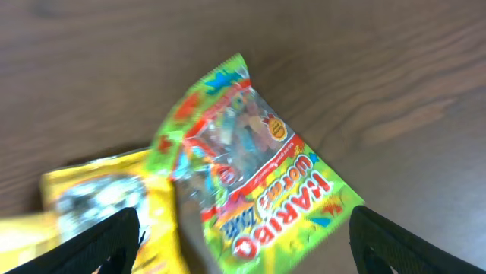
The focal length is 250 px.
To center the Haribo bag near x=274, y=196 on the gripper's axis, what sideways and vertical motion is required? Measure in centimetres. It's 3.0 cm to the right and 7.1 cm down.
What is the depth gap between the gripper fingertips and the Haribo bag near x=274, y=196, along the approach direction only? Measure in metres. Still 0.108 m.
